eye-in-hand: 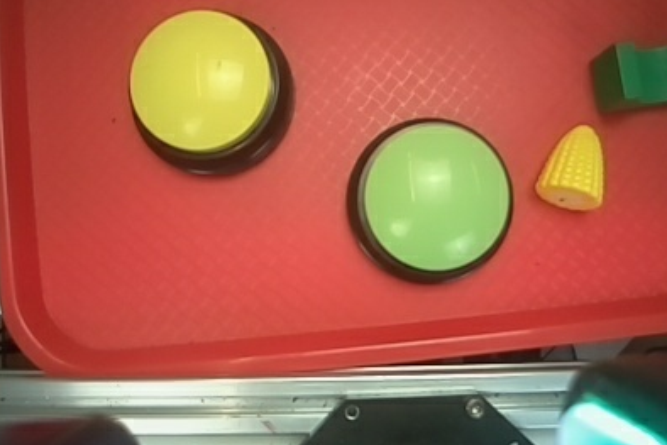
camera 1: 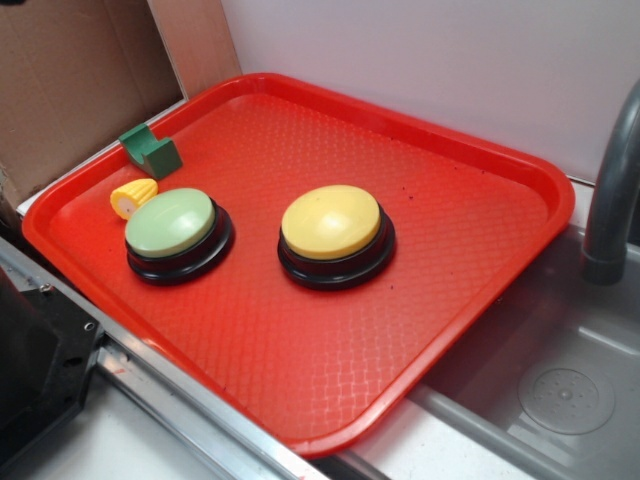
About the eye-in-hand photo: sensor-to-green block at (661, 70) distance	30 cm.
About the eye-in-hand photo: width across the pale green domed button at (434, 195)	8 cm.
